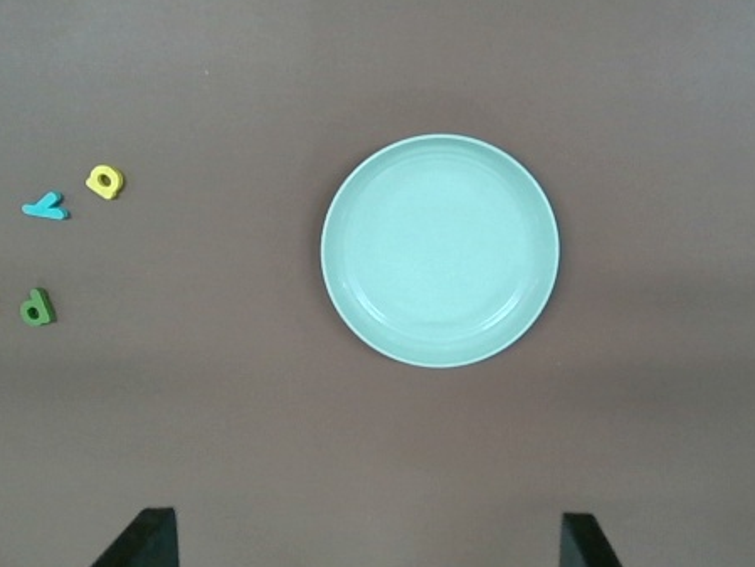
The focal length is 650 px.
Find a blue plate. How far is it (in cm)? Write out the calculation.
Pixel: (441, 236)
Edges: (322, 250), (559, 250)
Apparent size = 559 - 322 = 237 px
Physical size ~ 19.8 cm
Distance from the camera = focal length * physical size / apparent size = 650 * 19.8 / 237 = 54.3 cm
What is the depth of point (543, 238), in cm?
54.5
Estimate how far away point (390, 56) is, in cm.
52.6
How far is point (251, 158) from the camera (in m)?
0.547
